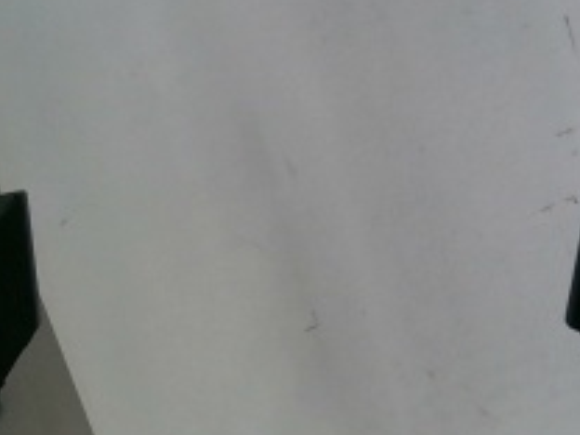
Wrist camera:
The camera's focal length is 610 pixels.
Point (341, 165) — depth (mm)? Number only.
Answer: 244
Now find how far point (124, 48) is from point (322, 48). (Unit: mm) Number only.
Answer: 78
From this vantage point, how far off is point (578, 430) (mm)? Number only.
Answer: 261
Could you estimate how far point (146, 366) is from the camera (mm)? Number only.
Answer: 245
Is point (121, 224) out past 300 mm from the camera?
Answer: no
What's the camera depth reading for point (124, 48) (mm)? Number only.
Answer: 232
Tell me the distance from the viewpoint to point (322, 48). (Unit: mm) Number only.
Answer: 239
